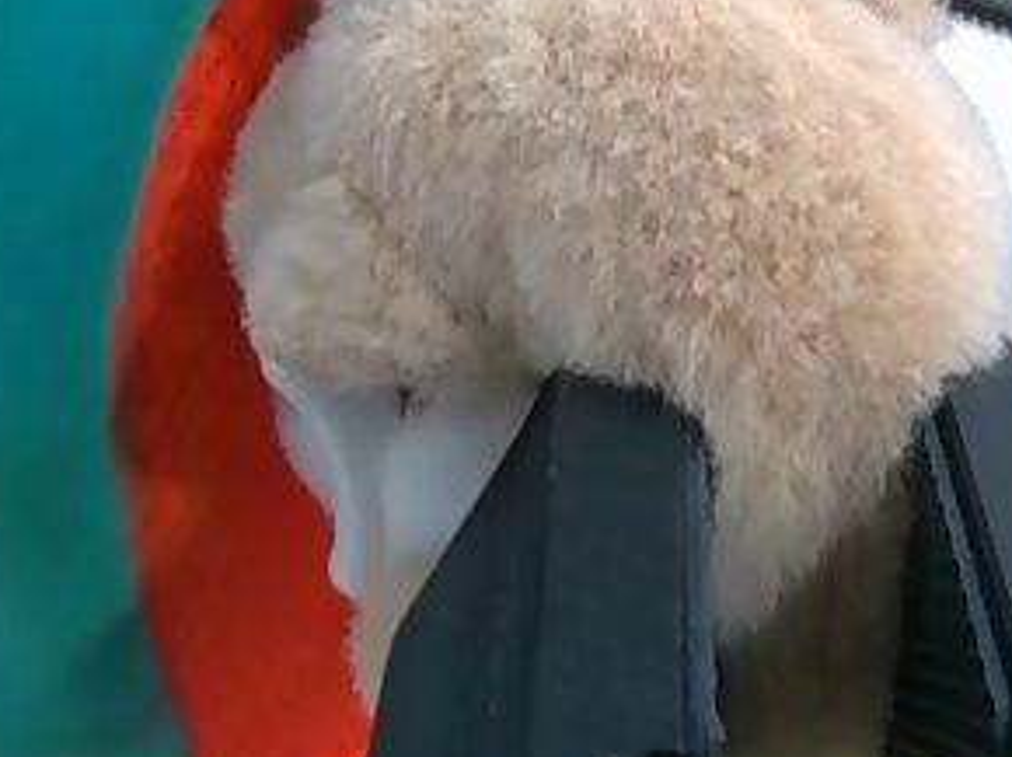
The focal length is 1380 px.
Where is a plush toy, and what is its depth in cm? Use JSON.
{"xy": [629, 127], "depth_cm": 7.6}
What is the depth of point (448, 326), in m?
0.082
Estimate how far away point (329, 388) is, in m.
0.088
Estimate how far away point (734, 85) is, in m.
0.078
